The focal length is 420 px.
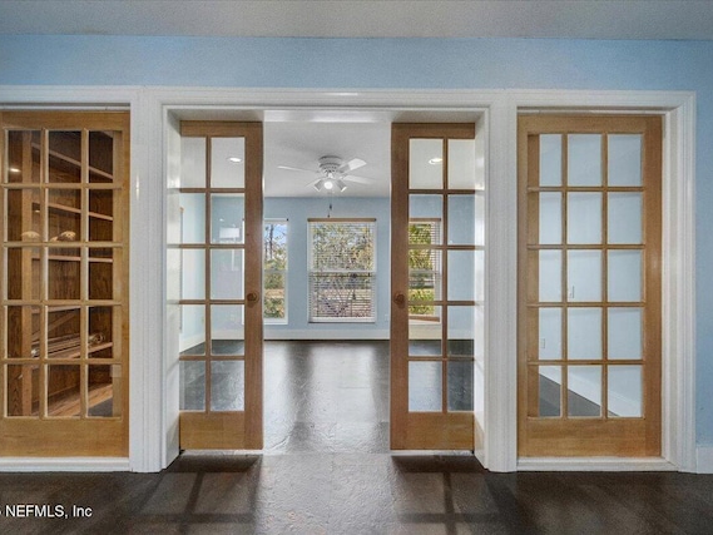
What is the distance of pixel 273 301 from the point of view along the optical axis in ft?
25.1

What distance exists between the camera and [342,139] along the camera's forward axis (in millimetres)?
4187

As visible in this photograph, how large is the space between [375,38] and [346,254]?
5.33m

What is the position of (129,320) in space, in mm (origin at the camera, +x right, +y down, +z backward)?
(-1307, 303, -2400)

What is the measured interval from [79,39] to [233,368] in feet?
6.88

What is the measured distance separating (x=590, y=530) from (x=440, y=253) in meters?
1.58

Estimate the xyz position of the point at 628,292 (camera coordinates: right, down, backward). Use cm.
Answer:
(165, 15, -254)

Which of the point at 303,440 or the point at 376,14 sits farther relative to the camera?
the point at 303,440

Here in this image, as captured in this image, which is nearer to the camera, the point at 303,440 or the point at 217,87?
the point at 217,87

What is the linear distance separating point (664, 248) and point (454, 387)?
1.49m

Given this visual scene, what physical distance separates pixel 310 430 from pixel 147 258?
1.62m

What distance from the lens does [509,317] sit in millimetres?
2401

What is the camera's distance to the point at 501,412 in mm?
2402

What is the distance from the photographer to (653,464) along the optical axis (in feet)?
7.96

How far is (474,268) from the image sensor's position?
2636mm

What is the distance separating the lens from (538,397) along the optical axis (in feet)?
8.19

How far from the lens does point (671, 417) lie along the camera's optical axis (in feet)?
7.99

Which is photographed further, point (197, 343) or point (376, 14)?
point (197, 343)

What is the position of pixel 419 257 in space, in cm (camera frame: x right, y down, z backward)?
(40, -6, -269)

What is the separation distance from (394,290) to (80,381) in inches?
76.4

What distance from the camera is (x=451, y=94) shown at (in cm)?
239
